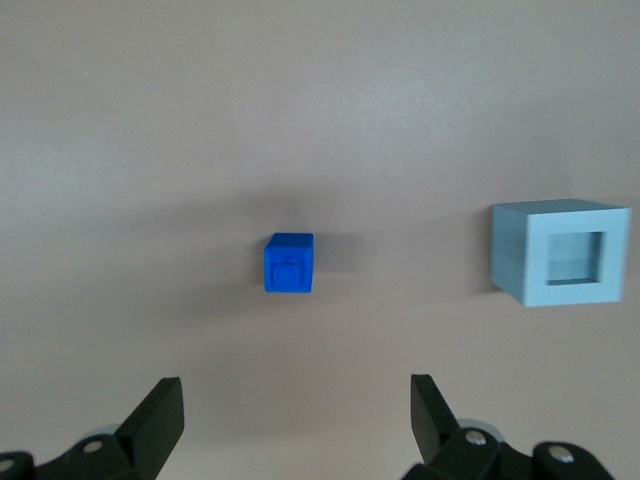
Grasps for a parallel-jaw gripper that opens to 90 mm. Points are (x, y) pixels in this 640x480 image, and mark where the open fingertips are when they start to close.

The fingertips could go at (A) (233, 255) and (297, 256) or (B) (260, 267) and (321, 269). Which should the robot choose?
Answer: B

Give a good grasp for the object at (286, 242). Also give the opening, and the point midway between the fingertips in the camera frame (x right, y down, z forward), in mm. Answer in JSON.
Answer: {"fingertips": [[258, 262], [323, 262]], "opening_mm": 66, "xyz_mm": [-34, 22, 391]}

